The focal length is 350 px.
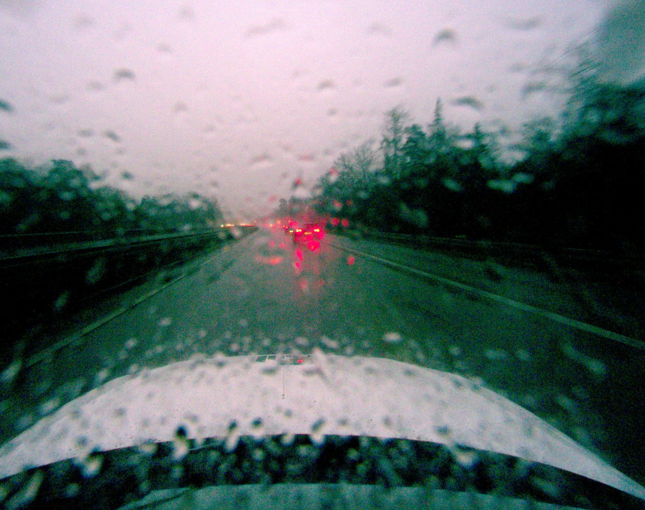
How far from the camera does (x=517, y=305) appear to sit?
6894 mm

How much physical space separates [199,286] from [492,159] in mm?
57398

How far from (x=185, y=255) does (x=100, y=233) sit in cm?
602

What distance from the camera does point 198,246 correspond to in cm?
1868

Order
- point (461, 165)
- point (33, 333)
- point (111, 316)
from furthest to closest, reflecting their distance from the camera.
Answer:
point (461, 165) > point (111, 316) > point (33, 333)

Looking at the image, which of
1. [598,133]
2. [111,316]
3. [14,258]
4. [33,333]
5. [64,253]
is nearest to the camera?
[33,333]

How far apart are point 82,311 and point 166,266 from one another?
602 cm

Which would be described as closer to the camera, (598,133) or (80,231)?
(80,231)

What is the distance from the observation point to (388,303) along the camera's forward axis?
272 inches

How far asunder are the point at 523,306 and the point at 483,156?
55339 millimetres

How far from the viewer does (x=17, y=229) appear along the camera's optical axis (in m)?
35.8

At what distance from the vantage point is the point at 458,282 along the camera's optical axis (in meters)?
9.44

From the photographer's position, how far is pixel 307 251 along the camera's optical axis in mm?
23686

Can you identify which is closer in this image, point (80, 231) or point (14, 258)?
point (14, 258)

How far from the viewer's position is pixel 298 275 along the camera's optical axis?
10120 millimetres

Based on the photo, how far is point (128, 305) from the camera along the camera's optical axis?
623cm

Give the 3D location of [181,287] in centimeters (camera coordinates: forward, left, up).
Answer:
(802, 336, -77)

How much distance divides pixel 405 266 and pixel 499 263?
12.7 feet

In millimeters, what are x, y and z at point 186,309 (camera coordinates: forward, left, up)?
(6114, 2449, -973)

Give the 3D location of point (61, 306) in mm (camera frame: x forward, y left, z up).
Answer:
(5854, 4693, -926)

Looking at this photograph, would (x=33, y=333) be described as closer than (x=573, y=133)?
Yes

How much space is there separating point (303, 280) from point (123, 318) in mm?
4702

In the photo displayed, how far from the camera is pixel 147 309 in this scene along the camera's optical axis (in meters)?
5.98
